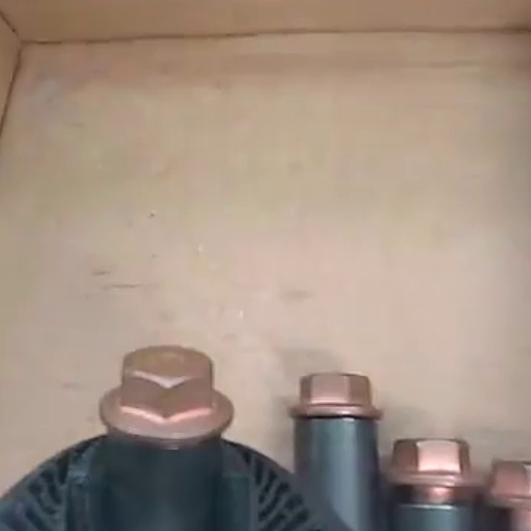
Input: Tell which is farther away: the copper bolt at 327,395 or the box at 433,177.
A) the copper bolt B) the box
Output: B)
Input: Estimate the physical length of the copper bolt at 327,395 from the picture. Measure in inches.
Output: 0.6 inches
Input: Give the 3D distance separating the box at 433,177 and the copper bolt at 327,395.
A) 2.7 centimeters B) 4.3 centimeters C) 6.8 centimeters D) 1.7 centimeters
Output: C)
